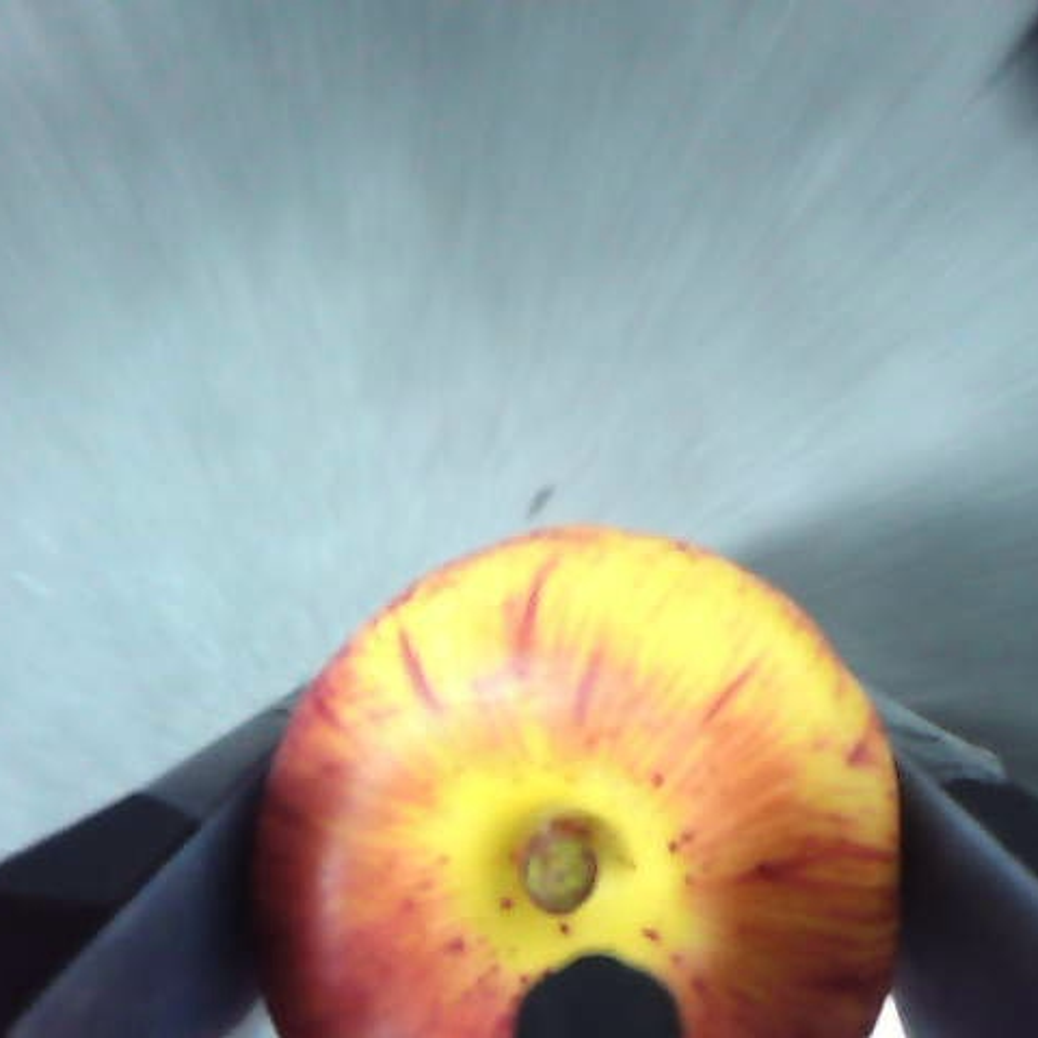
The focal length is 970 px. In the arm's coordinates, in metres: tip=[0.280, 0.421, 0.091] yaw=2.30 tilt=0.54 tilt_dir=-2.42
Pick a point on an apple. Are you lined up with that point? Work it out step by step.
Apple: at (574, 788)
Where the gripper would land: (580, 704)
Error right in the image ~ -0.002 m
Error up in the image ~ -0.006 m
Image right, in the arm's axes = (cos(yaw), sin(yaw)) = (cos(2.30), sin(2.30)) = (-0.666, 0.746)
Image up, in the arm's axes = (-sin(yaw), cos(yaw)) = (-0.746, -0.666)
Move = error right * image right + error up * image up = -0.002 * (-0.666, 0.746) + (-0.006) * (-0.746, -0.666) = (0.006, 0.003) m
Goal = tip + move = (0.280, 0.421) + (0.006, 0.003) = (0.286, 0.424) m
Length of the move = sqrt(0.006**2 + 0.003**2) = 0.007 m
Lined up (within 0.02 m)? 0.007 < 0.02, so yes
